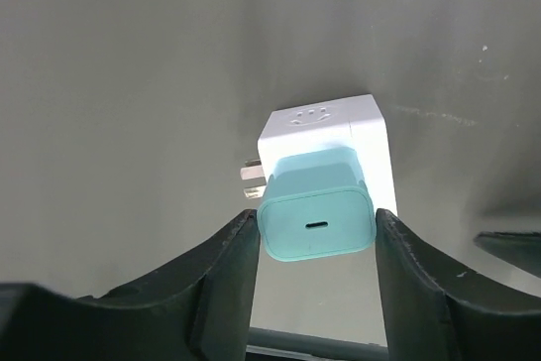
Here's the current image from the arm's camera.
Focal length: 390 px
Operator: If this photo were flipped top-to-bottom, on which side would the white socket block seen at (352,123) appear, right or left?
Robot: right
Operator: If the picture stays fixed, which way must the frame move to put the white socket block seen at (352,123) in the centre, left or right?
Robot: right
